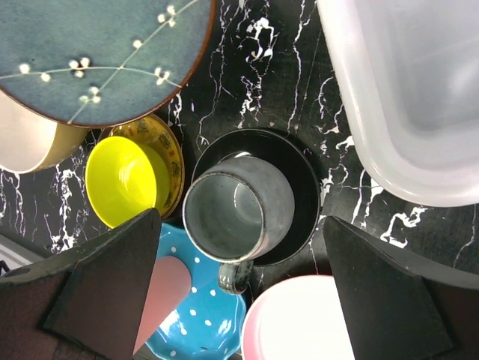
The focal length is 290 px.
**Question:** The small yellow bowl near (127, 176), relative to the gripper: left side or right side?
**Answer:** left

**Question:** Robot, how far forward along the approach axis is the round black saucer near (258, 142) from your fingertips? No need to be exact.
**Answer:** 0.15 m

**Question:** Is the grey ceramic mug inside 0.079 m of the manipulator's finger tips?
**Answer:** no

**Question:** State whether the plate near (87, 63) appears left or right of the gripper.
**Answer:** left

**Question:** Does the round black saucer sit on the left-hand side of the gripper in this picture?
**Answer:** no

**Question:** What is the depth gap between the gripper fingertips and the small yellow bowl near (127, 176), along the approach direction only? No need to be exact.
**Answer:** 0.18 m

